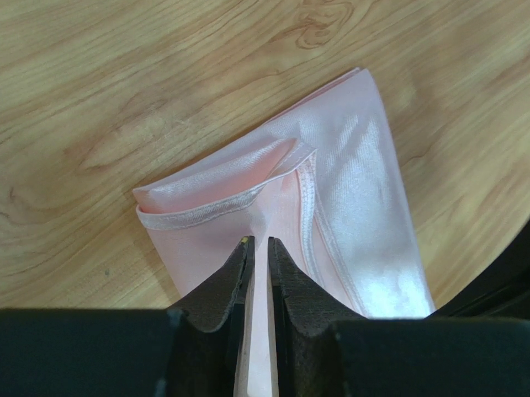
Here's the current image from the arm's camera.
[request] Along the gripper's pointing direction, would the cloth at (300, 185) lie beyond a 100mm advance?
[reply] Nope.
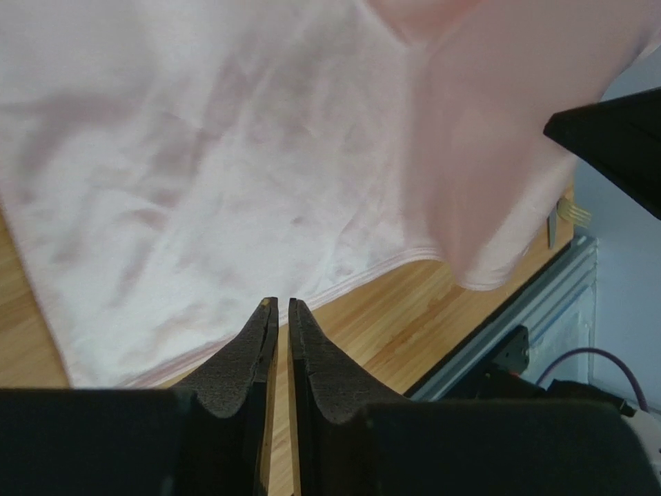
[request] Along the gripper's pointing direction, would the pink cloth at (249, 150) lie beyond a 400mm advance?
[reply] Nope.
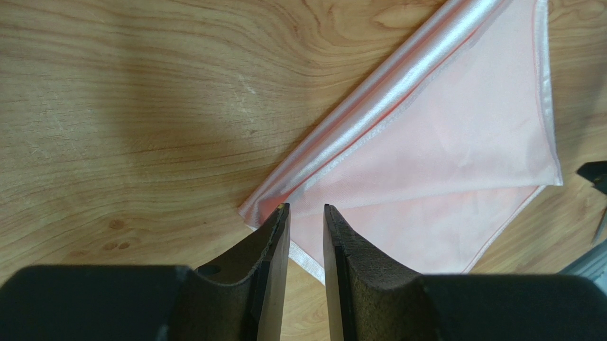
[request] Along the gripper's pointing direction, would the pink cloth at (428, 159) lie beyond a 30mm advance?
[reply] Yep.
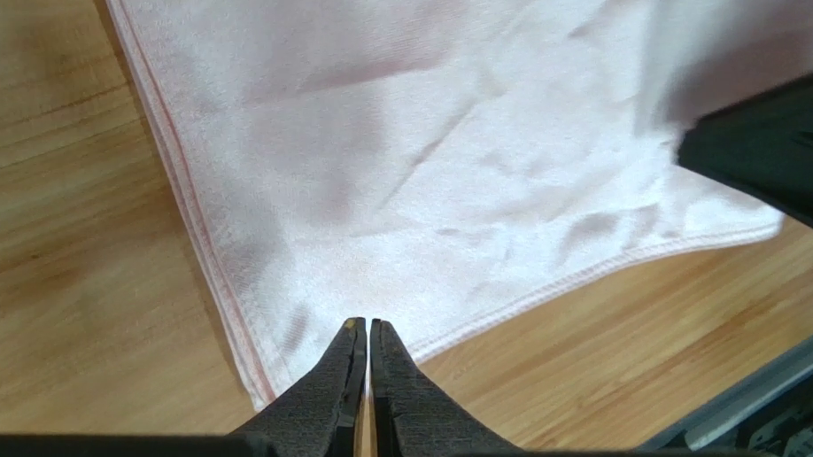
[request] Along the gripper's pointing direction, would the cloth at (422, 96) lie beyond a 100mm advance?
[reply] Nope.
